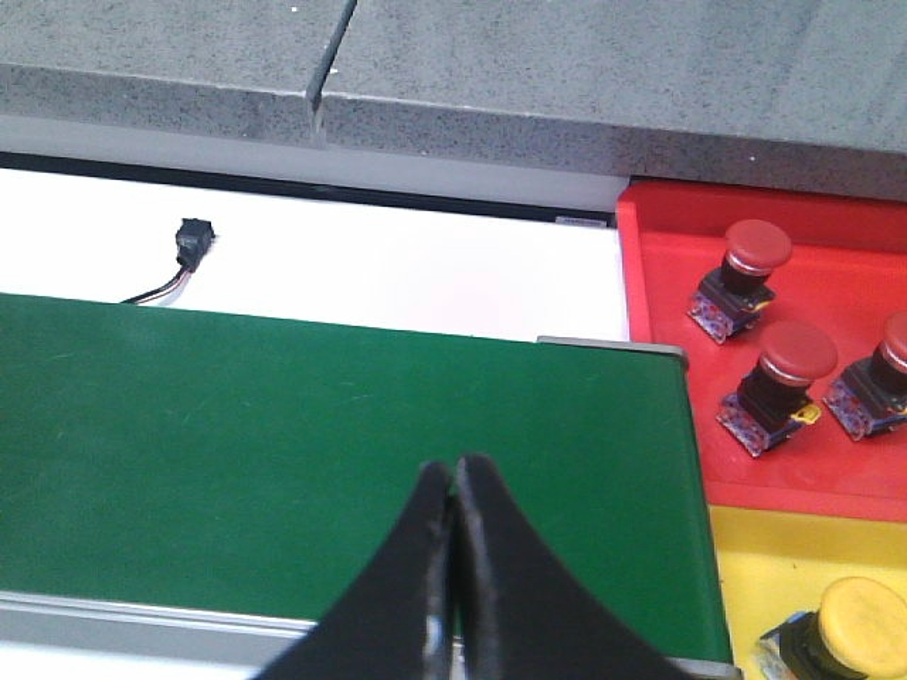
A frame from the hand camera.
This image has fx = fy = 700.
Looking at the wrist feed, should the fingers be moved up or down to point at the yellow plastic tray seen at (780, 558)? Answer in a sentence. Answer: Go down.
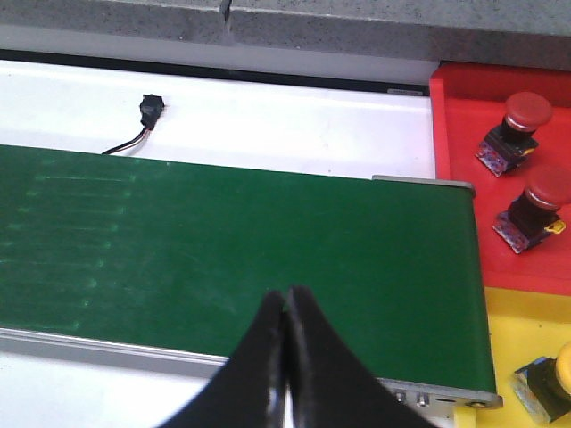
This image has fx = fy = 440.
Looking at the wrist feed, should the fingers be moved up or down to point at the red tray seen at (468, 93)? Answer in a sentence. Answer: Go up.
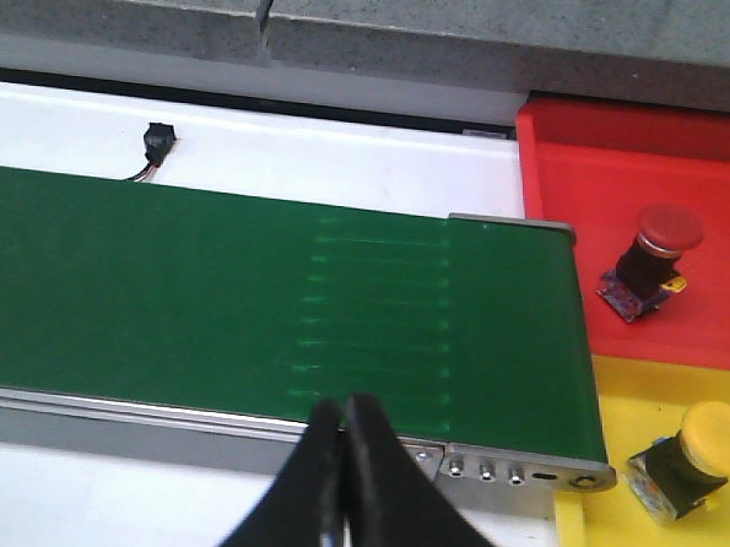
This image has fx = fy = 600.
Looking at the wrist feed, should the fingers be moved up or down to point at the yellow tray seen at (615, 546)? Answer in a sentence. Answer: Go down.
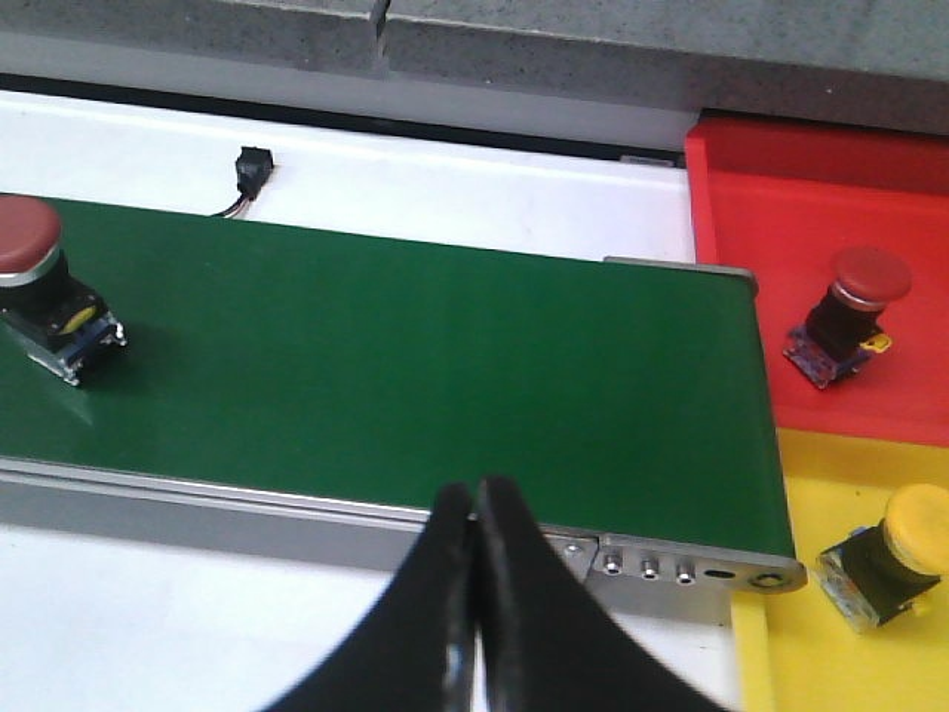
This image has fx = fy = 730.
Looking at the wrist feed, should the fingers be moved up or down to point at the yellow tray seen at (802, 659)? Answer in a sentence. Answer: Go down.
